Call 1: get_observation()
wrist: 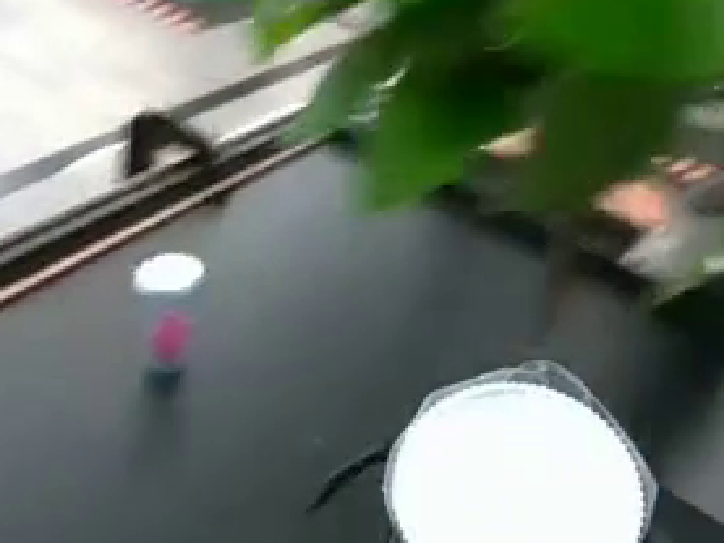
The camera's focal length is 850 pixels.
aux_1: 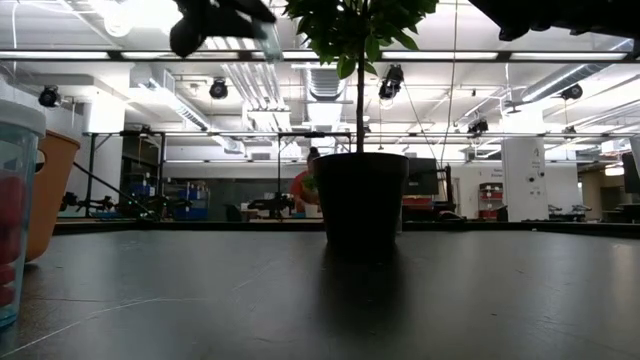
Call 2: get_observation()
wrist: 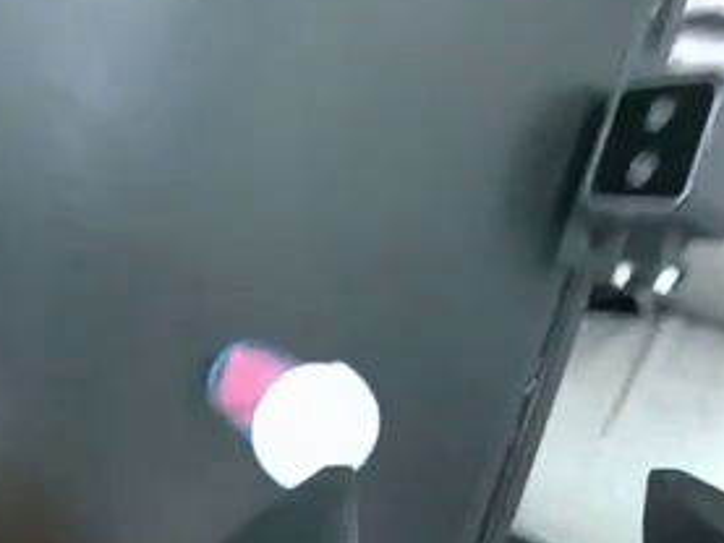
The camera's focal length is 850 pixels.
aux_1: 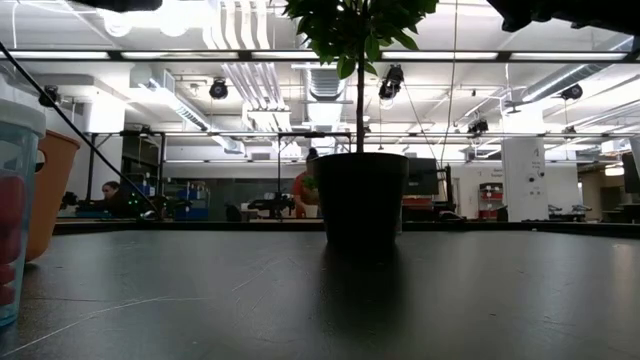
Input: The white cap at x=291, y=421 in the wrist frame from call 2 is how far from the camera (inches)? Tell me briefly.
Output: 7.5 inches from the camera.
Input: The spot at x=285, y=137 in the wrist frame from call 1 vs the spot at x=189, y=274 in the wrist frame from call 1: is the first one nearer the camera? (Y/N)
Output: N
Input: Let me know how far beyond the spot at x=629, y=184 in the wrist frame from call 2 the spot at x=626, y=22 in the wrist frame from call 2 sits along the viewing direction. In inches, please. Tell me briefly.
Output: Roughly 1.9 inches.
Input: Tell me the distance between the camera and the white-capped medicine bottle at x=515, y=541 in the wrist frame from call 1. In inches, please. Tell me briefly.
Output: About 3.0 inches.
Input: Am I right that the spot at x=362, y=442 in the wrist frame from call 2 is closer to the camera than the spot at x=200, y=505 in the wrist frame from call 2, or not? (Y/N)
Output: Y
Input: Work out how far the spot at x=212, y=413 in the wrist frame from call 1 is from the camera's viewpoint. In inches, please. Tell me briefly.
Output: Depth: 18.7 inches.
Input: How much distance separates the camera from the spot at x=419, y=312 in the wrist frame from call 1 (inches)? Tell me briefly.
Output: Somewhere near 23.2 inches.
